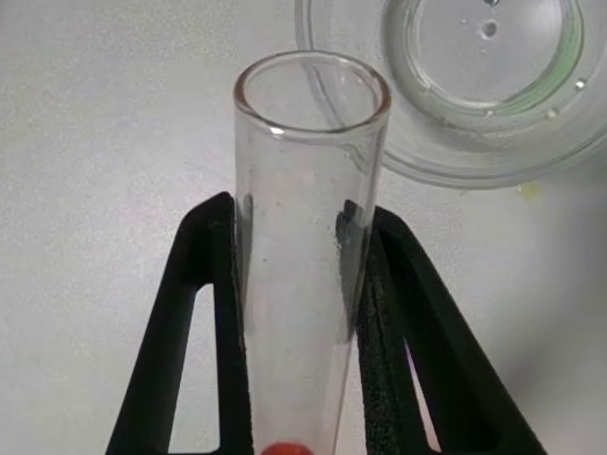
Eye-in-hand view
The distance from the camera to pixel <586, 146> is 209 millimetres.
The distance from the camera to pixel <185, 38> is 251 millimetres.
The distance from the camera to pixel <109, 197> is 262 millimetres.
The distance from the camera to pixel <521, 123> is 223 millimetres.
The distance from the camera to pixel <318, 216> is 108 millimetres.
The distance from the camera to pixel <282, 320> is 118 millimetres.
